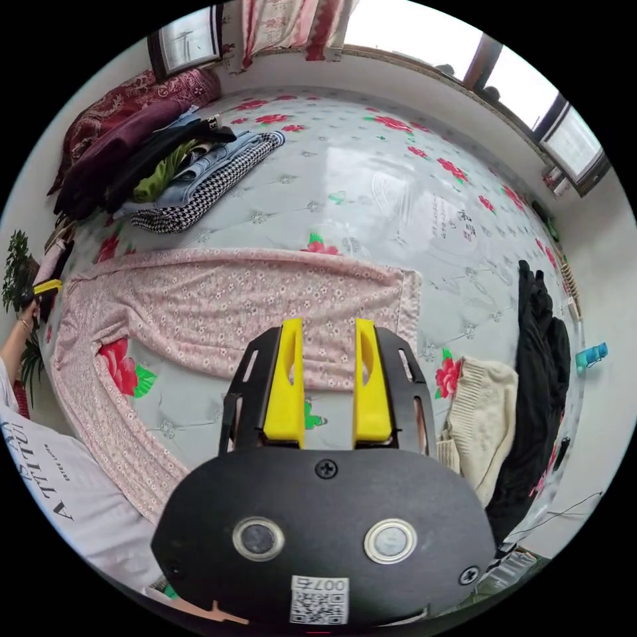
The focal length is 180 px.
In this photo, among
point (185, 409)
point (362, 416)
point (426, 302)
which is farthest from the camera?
point (426, 302)

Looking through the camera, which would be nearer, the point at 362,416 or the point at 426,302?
the point at 362,416

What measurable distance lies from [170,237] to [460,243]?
589mm

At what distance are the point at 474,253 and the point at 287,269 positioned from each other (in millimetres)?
395

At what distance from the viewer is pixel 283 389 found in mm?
73

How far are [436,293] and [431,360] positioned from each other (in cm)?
11.2

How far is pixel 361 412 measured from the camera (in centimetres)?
6.4

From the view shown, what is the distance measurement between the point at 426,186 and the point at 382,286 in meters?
0.339

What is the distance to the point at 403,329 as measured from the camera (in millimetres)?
256

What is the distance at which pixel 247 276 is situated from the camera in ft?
0.838

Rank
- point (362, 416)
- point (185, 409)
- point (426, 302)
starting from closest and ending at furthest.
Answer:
point (362, 416) → point (185, 409) → point (426, 302)

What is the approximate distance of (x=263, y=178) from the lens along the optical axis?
0.304 m

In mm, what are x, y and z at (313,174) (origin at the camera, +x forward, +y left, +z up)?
(314, 13, 314)

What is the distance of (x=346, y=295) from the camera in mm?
260

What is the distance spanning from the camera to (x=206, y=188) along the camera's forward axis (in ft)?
0.759

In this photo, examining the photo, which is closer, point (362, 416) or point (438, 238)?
point (362, 416)

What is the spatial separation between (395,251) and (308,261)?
14.9cm

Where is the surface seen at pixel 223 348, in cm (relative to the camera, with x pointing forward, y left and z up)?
(23.1, 13.1, -3.2)

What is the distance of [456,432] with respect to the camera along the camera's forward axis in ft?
0.667

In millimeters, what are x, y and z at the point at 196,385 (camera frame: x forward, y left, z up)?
(217, 171, -84)

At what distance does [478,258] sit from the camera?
0.305 m

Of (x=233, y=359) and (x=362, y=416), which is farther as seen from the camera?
(x=233, y=359)

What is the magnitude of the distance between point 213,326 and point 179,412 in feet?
0.455
